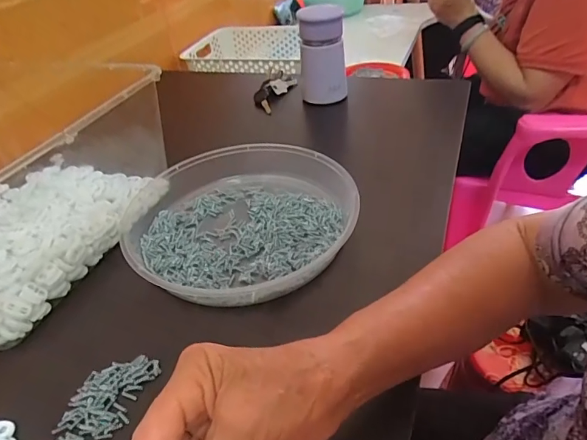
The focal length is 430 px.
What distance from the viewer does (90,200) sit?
49.5cm

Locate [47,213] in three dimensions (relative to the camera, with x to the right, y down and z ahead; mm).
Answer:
(-269, -7, 471)

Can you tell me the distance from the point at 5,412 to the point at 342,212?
338 millimetres

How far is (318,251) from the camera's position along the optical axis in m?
0.41

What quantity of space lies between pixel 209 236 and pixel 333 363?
10.55 inches

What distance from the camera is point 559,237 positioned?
0.28 m

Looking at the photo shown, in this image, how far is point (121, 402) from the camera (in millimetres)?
321

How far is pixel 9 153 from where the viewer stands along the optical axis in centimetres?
63.1

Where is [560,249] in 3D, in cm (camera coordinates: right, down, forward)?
(17.2, 1.9, 27.9)

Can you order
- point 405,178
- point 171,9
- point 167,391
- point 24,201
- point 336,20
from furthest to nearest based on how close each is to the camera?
point 171,9 → point 405,178 → point 336,20 → point 24,201 → point 167,391

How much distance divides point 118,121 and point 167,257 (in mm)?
387

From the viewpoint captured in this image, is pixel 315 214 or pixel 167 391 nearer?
pixel 167 391

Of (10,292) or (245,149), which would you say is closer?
(10,292)

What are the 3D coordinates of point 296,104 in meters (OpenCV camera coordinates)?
(0.005, -0.213, 0.793)

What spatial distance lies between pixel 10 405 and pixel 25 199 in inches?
11.39

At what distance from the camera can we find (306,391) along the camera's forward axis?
205mm

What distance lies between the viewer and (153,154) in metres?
0.54

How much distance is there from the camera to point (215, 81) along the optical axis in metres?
0.90

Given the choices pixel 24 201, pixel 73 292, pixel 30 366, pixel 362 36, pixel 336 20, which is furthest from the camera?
pixel 362 36

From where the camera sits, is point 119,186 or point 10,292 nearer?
point 10,292

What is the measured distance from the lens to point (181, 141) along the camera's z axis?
39.40 inches

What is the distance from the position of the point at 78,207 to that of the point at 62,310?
0.406 ft

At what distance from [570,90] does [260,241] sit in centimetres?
80.0
